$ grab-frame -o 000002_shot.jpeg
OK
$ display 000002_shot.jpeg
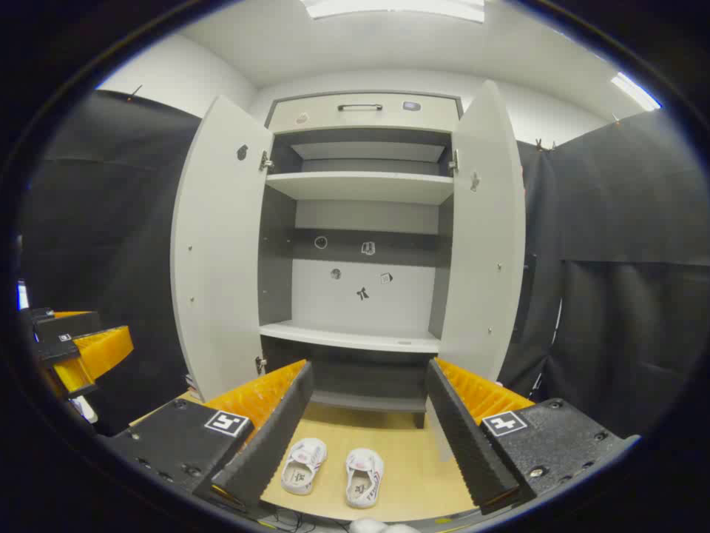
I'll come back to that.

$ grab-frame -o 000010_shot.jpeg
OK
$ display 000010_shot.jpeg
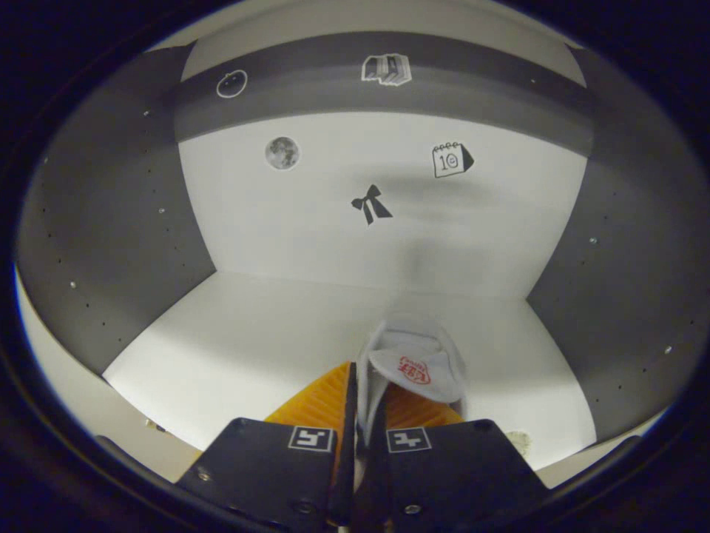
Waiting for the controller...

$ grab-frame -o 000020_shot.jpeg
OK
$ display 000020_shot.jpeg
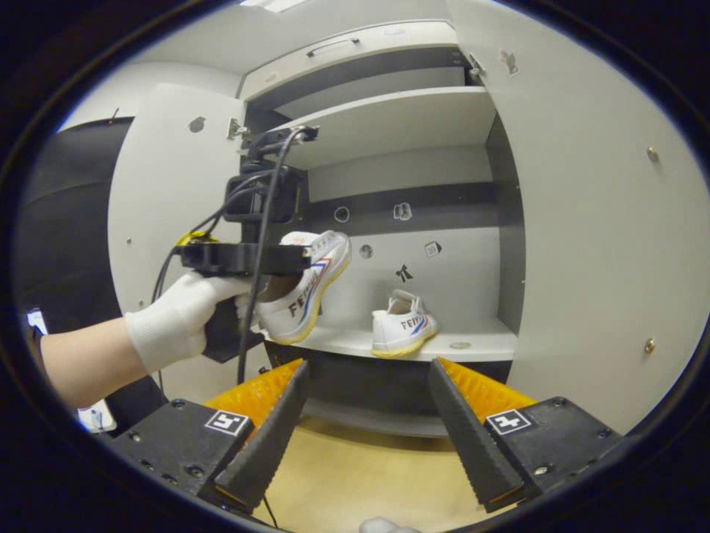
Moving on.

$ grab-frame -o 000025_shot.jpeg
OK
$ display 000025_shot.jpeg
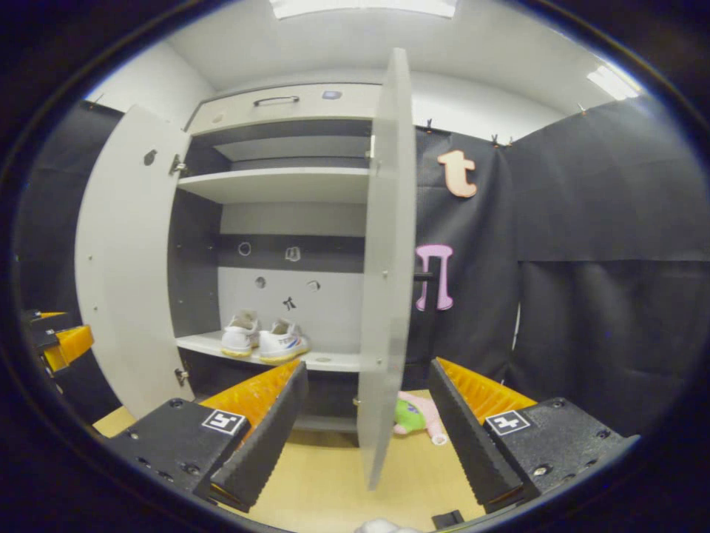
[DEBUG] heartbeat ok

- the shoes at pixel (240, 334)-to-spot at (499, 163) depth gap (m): 0.53
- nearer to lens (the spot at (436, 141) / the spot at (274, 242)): spot at (274, 242)
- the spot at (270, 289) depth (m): 0.73
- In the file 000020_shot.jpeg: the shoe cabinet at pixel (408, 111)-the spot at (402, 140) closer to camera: shoe cabinet at pixel (408, 111)
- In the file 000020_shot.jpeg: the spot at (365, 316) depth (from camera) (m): 0.64
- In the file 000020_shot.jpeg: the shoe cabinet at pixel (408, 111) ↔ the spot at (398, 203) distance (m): 0.28
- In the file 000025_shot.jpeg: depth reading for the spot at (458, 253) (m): 1.00
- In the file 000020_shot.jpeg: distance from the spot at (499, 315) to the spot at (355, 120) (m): 0.58
